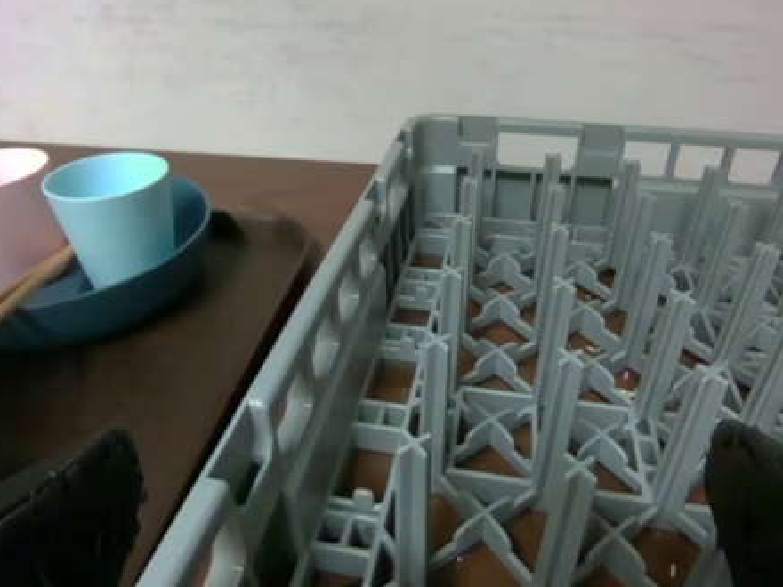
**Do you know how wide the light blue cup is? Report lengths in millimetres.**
Roughly 69 mm

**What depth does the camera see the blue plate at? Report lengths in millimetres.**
Roughly 337 mm

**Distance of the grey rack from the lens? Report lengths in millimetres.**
Roughly 339 mm

